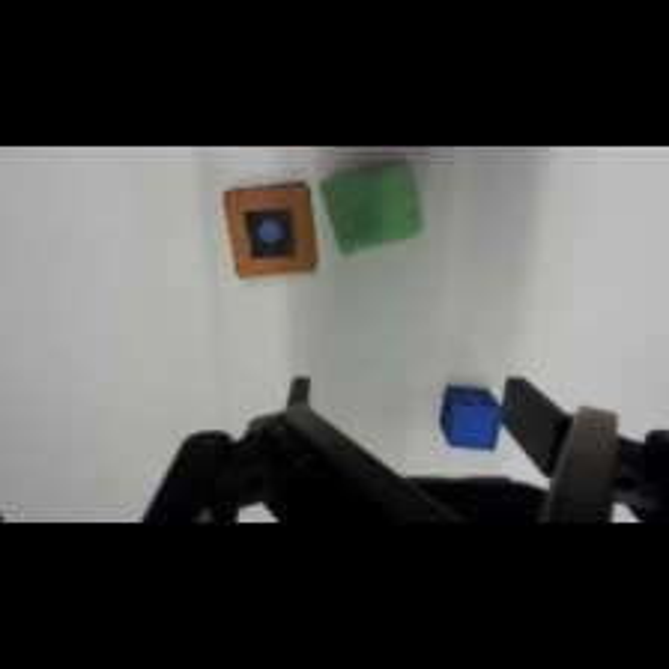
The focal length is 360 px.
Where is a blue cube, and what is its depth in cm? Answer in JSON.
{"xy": [470, 416], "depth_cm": 43.0}
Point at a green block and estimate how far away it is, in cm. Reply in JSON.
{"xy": [371, 204], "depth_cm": 36.9}
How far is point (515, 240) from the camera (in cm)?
42.1
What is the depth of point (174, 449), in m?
0.502
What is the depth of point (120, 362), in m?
0.468
